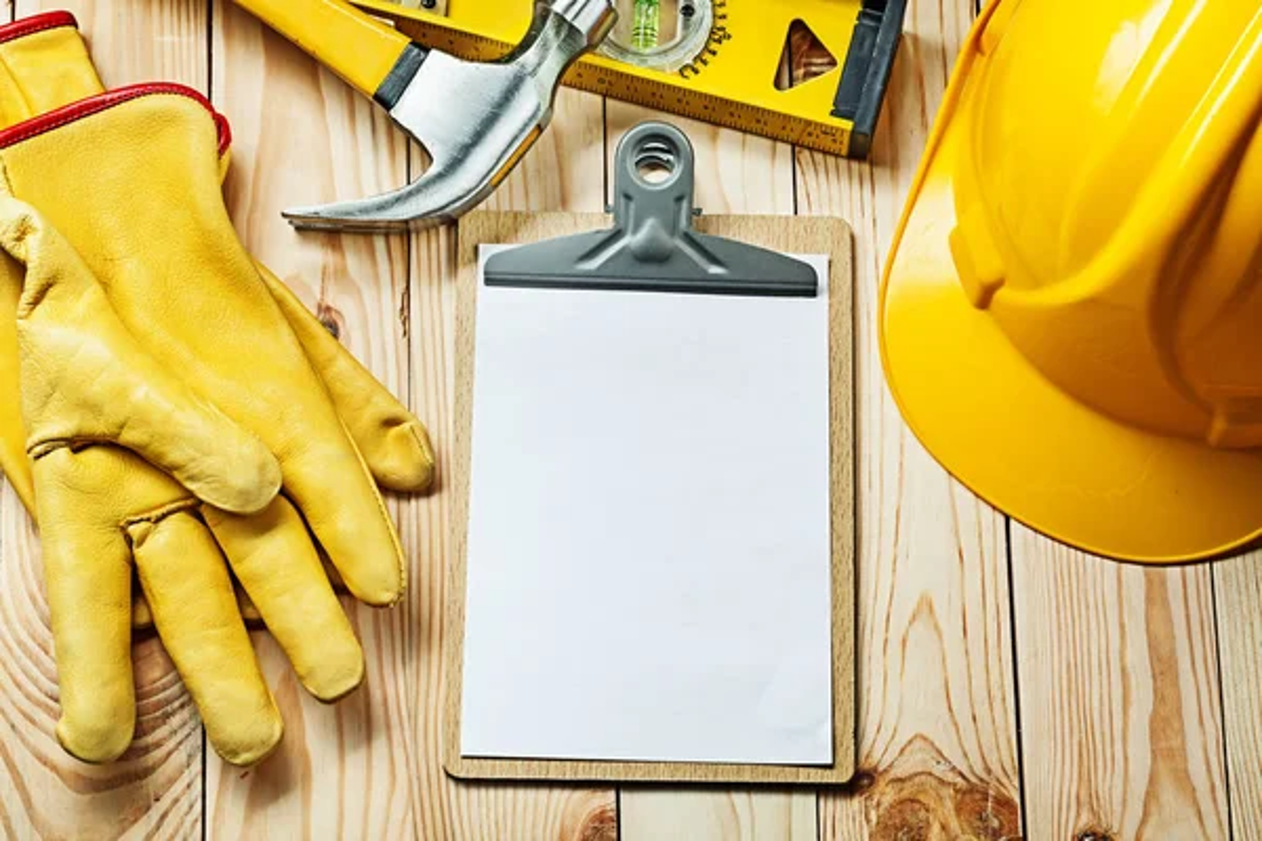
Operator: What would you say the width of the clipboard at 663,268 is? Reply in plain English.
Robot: It's about 16.1 centimetres across.
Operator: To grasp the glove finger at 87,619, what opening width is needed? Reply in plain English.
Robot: Approximately 2.8 centimetres.
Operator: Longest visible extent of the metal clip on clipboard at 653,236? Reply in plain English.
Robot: Roughly 12.9 centimetres.
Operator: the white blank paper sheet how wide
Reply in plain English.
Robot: 14.3 centimetres or so.
